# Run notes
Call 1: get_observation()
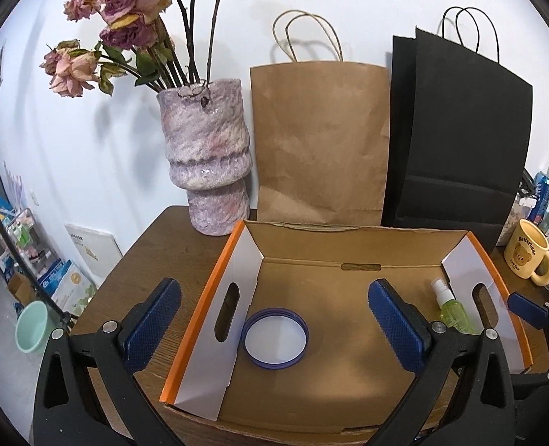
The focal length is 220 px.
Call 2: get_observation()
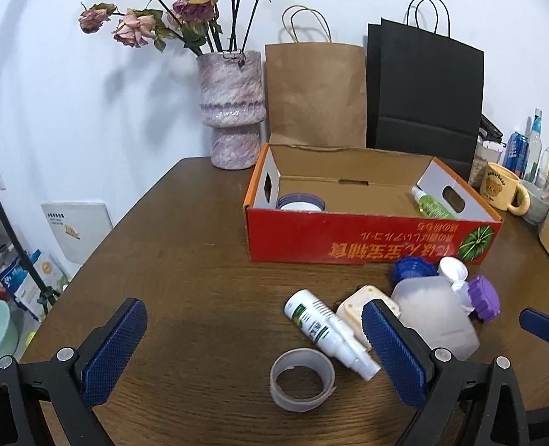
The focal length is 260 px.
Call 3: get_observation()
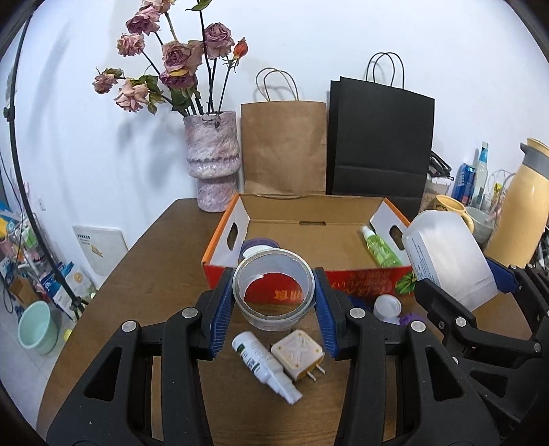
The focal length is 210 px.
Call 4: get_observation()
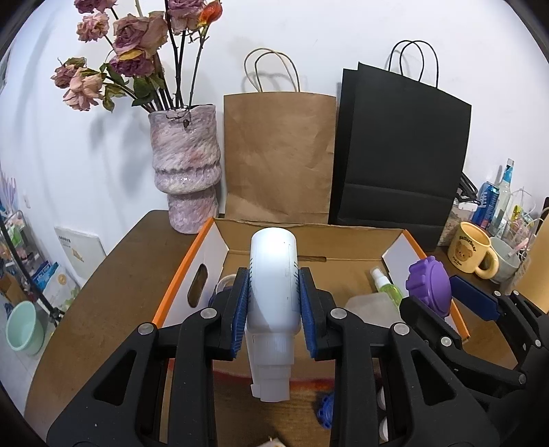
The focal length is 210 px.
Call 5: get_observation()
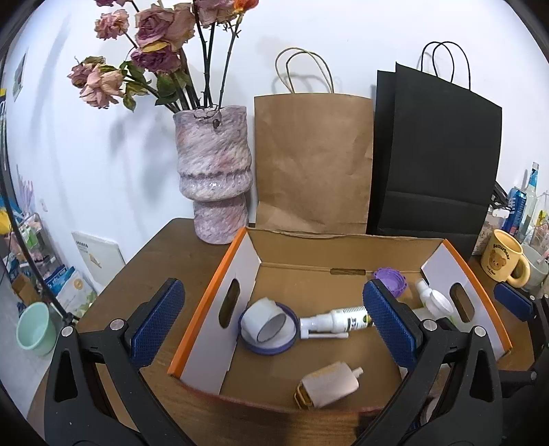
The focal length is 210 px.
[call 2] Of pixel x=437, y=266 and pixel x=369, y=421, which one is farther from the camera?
pixel x=437, y=266
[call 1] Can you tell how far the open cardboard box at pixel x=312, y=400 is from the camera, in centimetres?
15.1 cm
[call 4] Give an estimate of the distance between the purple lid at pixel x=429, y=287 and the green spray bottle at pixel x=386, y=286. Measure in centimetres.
17.1 cm
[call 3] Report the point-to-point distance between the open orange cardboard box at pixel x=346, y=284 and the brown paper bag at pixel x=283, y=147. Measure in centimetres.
33.7 cm
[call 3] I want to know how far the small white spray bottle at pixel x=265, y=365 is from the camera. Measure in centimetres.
16.8 cm
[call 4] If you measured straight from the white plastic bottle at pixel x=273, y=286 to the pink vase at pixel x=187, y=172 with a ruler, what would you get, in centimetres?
28.2 cm
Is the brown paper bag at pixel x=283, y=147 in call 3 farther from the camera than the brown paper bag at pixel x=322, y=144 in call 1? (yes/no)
yes
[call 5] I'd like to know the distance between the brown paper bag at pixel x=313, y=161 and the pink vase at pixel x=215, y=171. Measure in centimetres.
15.3 cm
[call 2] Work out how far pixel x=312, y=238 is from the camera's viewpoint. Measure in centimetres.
25.3 cm
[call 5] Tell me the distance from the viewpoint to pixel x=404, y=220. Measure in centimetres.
29.2 cm
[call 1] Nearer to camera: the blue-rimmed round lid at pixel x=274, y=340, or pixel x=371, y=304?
pixel x=371, y=304
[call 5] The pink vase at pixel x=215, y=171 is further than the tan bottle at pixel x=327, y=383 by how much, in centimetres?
17.2 cm
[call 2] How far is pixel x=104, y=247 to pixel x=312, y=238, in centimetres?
27.6 cm
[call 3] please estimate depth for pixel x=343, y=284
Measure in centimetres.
24.1 cm
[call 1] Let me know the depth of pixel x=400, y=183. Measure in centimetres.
25.7 cm
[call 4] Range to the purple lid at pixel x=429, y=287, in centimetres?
10.4 cm
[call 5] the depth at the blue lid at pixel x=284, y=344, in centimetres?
19.1 cm
